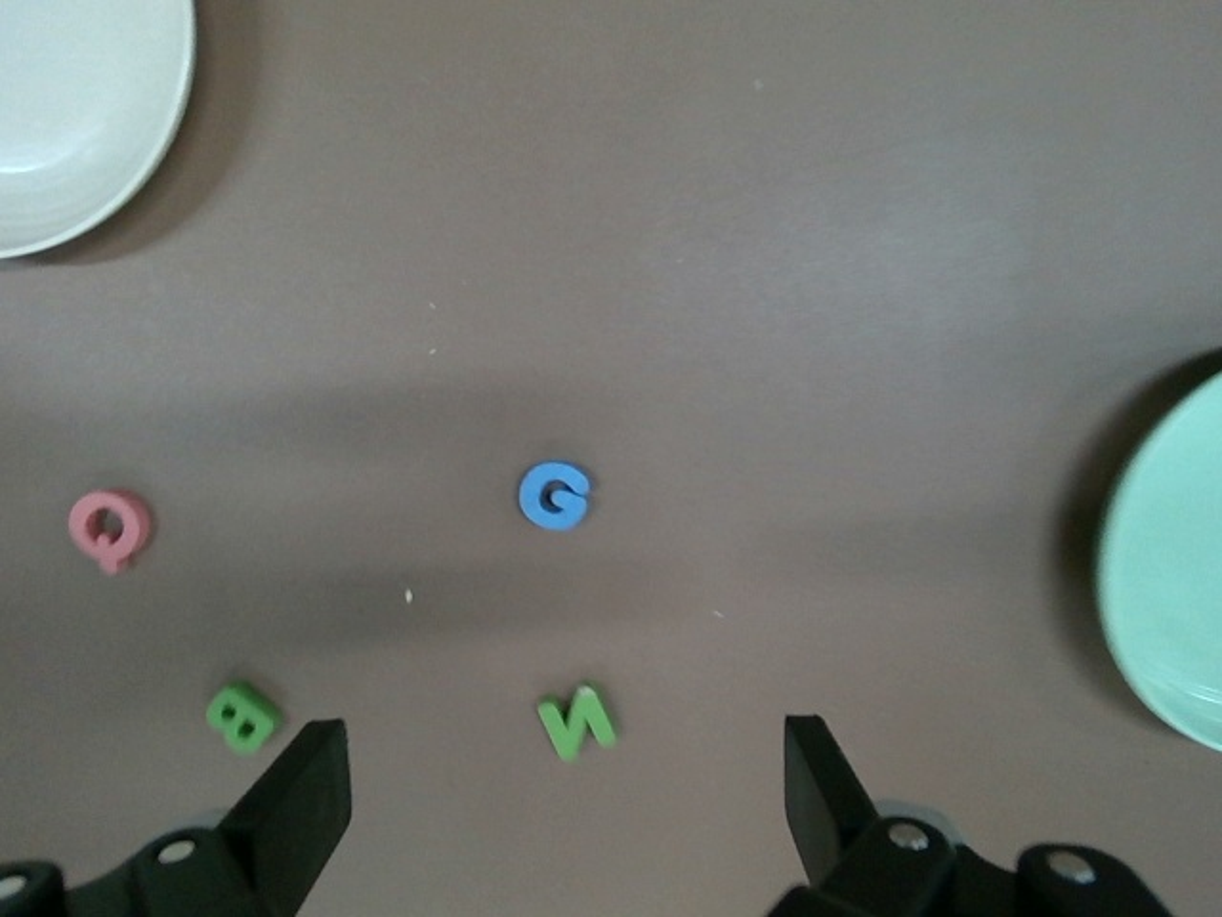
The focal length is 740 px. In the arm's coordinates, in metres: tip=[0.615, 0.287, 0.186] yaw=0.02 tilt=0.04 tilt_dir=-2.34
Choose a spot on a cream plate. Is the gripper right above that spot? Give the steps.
Cream plate: pixel (96, 71)
Going straight down, the gripper lands at: (599, 532)
Error right in the picture ≈ -0.212 m
Error up in the picture ≈ 0.205 m
Picture right, in the arm's axes = (cos(yaw), sin(yaw)) = (cos(0.02), sin(0.02)) = (1.000, 0.020)
Picture up, in the arm's axes = (-sin(yaw), cos(yaw)) = (-0.020, 1.000)
Move = error right × picture right + error up × picture up = -0.212 × (1.000, 0.020) + 0.205 × (-0.020, 1.000) = (-0.216, 0.201) m
Target = tip + move = (0.615, 0.287) + (-0.216, 0.201) = (0.399, 0.488) m
Distance to move = √((-0.216)² + 0.201²) = 0.295 m
Lined up (within 0.02 m)? 0.295 ≥ 0.02, so no
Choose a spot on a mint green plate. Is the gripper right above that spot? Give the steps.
Mint green plate: pixel (1159, 545)
Going straight down, the gripper lands at: (599, 532)
Error right in the picture ≈ 0.265 m
Error up in the picture ≈ -0.008 m
Picture right, in the arm's axes = (cos(yaw), sin(yaw)) = (cos(0.02), sin(0.02)) = (1.000, 0.020)
Picture up, in the arm's axes = (-sin(yaw), cos(yaw)) = (-0.020, 1.000)
Move = error right × picture right + error up × picture up = 0.265 × (1.000, 0.020) + (-0.008) × (-0.020, 1.000) = (0.265, -0.003) m
Target = tip + move = (0.615, 0.287) + (0.265, -0.003) = (0.880, 0.284) m
Distance to move = √(0.265² + (-0.003)²) = 0.265 m
Lined up (within 0.02 m)? 0.265 ≥ 0.02, so no
